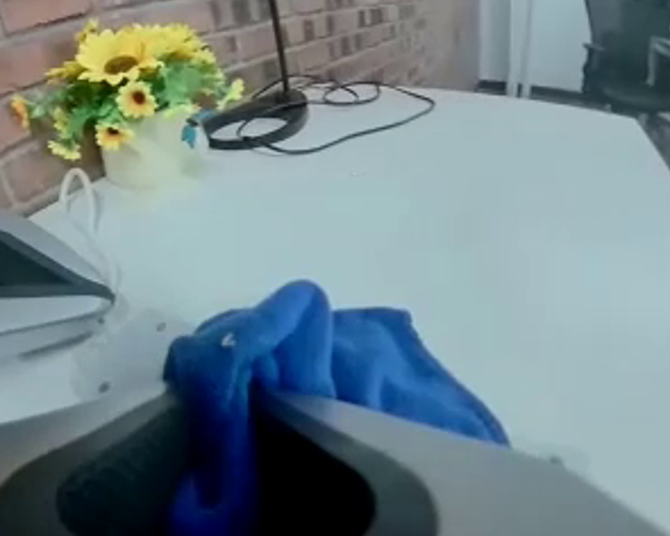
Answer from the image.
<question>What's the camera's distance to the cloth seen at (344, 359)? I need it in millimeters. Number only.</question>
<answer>123</answer>
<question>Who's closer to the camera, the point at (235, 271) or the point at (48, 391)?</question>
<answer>point at (48, 391)</answer>
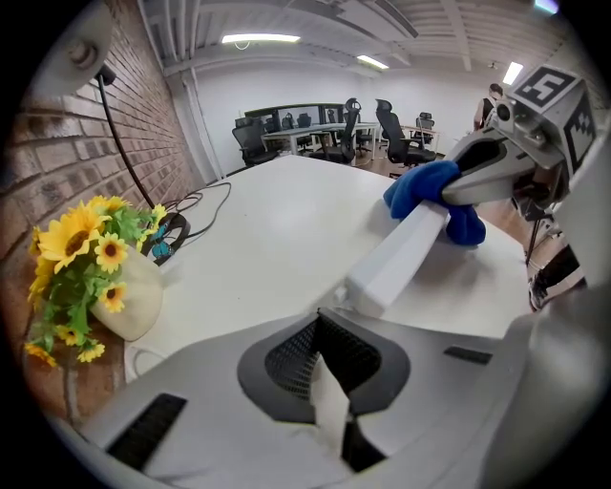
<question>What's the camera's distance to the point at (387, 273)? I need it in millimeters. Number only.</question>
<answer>100</answer>
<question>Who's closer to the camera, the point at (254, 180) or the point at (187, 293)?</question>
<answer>point at (187, 293)</answer>
